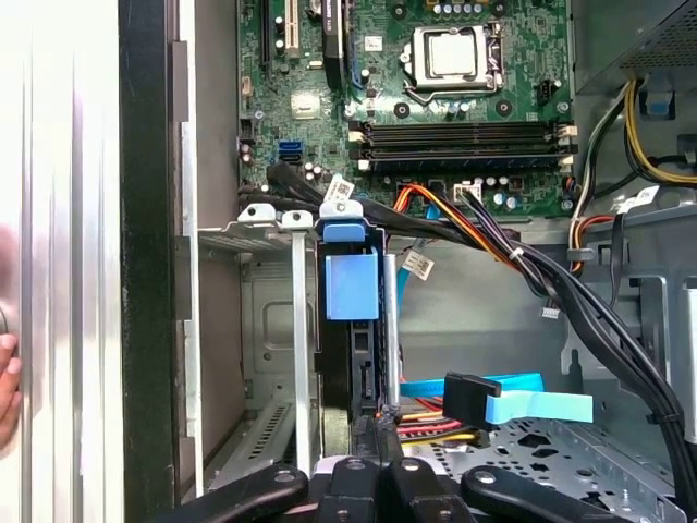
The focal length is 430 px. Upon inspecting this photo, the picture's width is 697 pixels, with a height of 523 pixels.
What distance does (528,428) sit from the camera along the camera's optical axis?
0.298 metres

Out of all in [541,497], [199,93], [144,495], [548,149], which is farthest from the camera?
[548,149]

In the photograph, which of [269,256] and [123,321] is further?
[269,256]

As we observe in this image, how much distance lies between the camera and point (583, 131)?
0.323 m

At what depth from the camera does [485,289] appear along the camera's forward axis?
1.082ft

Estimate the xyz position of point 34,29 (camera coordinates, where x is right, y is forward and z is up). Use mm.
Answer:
(-249, 338, 187)

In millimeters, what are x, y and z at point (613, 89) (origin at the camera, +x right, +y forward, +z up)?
(198, 318, 132)

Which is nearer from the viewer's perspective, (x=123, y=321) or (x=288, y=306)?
(x=123, y=321)

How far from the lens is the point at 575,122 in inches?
12.79

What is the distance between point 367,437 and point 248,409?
0.190 meters

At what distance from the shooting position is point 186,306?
0.163m

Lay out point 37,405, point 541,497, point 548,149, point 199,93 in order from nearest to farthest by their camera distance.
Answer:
point 541,497
point 199,93
point 548,149
point 37,405

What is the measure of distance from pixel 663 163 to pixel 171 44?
0.344 m

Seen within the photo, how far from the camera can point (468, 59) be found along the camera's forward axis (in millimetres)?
312

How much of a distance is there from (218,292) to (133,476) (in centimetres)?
12.7

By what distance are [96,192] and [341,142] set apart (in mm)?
197

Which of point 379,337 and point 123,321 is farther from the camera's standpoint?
point 379,337

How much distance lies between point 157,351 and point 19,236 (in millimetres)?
266

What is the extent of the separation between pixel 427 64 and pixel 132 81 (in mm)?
221

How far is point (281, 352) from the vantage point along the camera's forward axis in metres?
0.325

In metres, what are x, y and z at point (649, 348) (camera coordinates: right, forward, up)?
(0.215, 0.304, -0.058)

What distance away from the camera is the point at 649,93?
12.72 inches

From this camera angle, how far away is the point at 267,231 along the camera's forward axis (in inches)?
7.93
